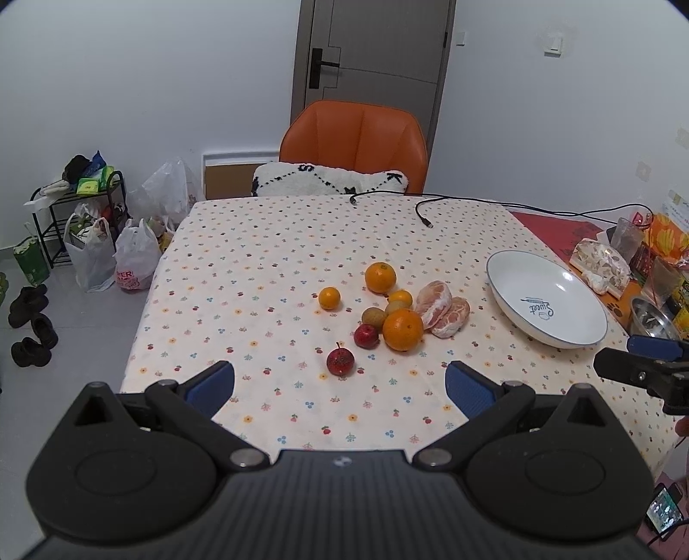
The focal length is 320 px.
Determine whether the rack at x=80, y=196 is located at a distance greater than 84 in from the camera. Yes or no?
no

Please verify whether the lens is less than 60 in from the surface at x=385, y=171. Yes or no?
yes

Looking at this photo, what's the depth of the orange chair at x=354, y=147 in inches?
about 40 in

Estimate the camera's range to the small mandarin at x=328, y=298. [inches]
about 14 in

